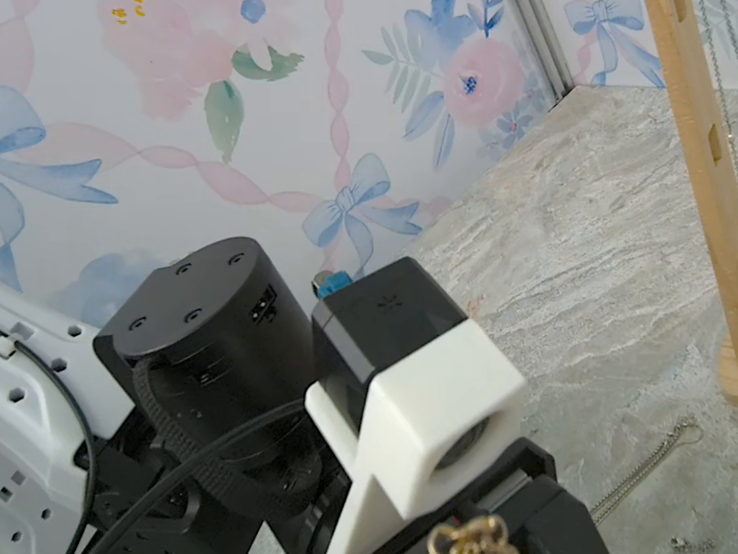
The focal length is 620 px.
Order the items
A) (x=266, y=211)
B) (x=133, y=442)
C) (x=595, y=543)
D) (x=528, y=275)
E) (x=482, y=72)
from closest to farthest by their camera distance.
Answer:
(x=595, y=543) → (x=133, y=442) → (x=528, y=275) → (x=266, y=211) → (x=482, y=72)

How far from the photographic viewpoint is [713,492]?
376mm

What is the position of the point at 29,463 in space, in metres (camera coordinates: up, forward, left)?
(-0.071, 0.289, 0.137)

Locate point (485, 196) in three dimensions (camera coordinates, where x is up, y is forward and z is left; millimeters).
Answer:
(102, 806, -158)

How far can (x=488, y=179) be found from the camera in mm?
831

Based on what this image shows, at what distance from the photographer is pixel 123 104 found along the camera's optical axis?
71.2 cm

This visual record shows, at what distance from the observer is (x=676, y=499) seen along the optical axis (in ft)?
1.275

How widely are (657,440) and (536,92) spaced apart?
0.654 meters

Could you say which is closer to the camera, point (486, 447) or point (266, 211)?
point (486, 447)

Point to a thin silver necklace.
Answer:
(721, 36)

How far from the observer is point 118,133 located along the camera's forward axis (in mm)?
720

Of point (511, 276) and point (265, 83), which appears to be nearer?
point (511, 276)

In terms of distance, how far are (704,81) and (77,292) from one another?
0.673 meters

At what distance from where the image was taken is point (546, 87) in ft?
3.116

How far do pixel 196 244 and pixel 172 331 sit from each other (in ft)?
1.946

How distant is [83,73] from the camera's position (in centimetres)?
68.8

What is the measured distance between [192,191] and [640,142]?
1.765 ft

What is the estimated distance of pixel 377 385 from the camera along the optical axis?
132 mm
